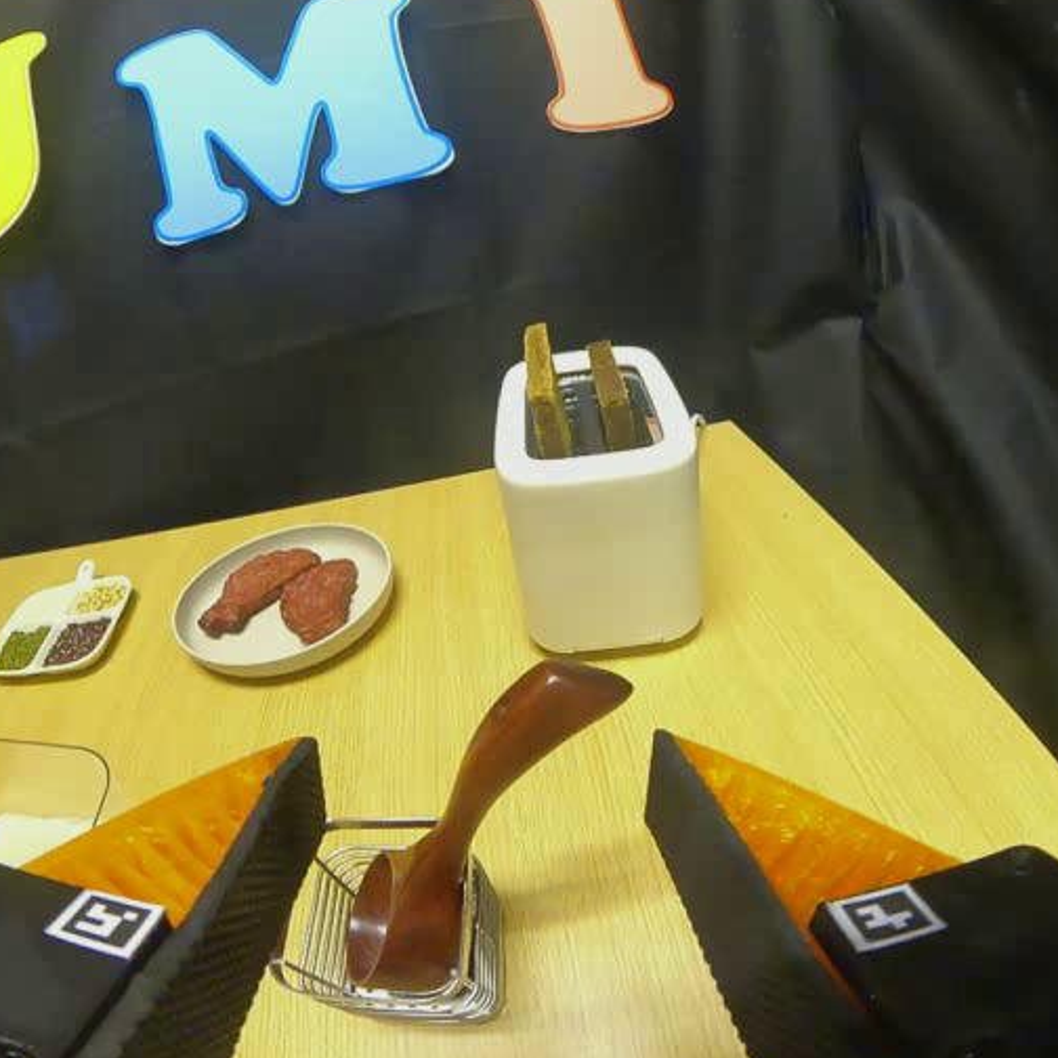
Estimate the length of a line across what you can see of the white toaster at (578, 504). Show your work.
Real span ≈ 11.6 cm
Edge pixels: (506, 517), (698, 485)
Span in pixels = √((698 − 506)² + (517 − 485)²) = 195 px
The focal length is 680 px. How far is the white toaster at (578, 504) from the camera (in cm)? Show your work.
Depth = focal length × real span / span in pixels = 680 × 11.6 / 195 = 40.5 cm
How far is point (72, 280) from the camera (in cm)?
71.5
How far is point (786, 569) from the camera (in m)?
0.472
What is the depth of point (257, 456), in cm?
85.0
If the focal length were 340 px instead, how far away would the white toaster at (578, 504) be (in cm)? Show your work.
Depth = focal length × real span / span in pixels = 340 × 11.6 / 195 = 20.2 cm
